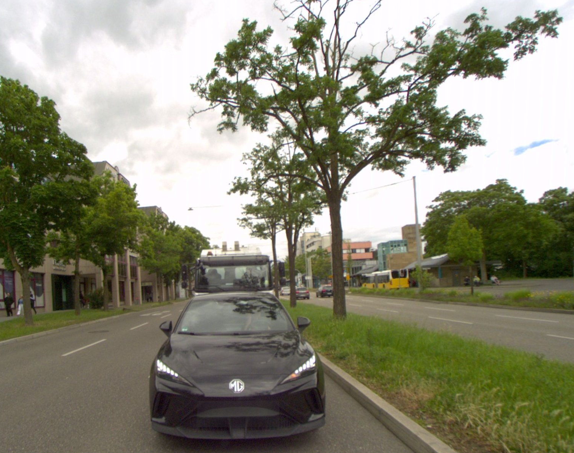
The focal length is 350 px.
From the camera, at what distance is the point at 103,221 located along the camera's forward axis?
69.4 ft

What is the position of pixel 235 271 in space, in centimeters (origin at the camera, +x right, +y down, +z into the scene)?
(-167, 140, 1056)

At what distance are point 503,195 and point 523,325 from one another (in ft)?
116

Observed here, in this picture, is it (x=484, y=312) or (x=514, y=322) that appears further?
(x=484, y=312)

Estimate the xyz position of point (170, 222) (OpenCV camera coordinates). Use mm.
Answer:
(-17432, -656, 49649)

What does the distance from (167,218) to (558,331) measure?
149 feet

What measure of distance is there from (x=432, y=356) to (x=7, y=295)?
1100 inches

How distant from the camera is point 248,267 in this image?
925 cm

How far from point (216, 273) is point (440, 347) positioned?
6.24 m

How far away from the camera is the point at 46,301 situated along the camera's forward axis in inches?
1030

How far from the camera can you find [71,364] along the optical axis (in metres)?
7.23

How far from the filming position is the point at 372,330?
357 inches

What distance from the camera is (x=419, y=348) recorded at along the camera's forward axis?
6591 millimetres

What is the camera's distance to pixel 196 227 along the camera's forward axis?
70149 mm

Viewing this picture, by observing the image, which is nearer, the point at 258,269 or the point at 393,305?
the point at 258,269

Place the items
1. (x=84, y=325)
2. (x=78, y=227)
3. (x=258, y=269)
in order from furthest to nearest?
1. (x=78, y=227)
2. (x=84, y=325)
3. (x=258, y=269)

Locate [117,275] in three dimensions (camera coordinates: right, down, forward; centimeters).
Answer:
(-1833, 501, 3439)

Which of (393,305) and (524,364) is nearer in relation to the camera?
(524,364)

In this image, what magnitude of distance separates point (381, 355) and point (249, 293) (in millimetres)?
3630

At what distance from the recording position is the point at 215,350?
12.3ft

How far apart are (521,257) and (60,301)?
235ft

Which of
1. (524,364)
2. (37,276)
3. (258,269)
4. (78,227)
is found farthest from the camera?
(37,276)

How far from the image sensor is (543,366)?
6.25 m
